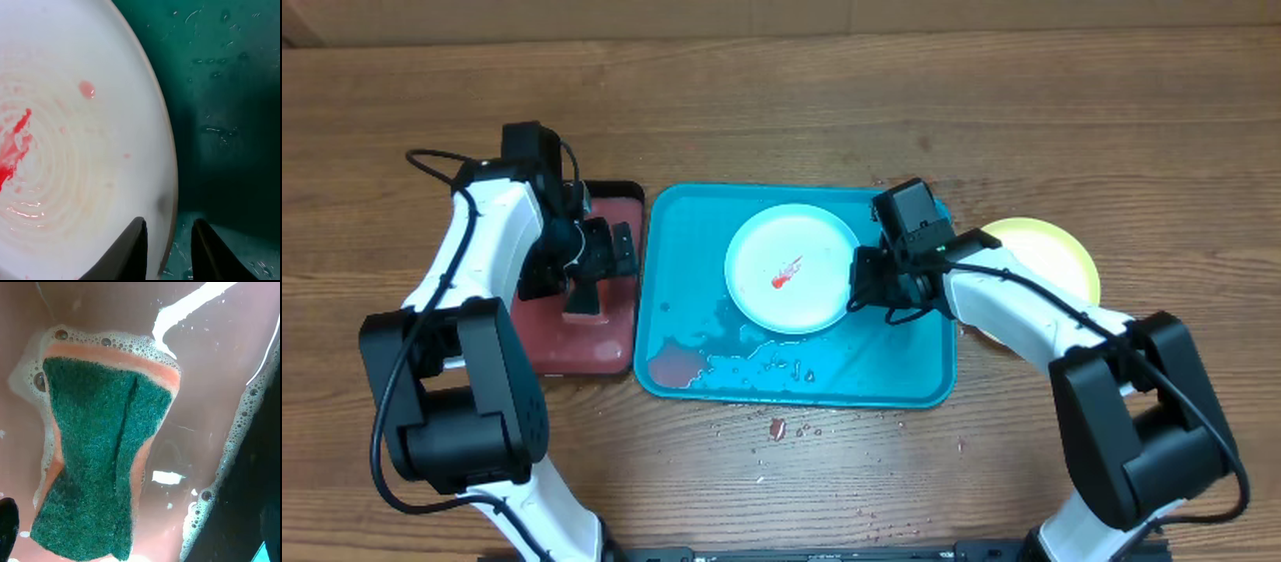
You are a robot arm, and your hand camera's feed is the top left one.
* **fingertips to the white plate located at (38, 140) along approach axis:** 1.6 in.
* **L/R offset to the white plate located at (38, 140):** Left: 2.5 in.
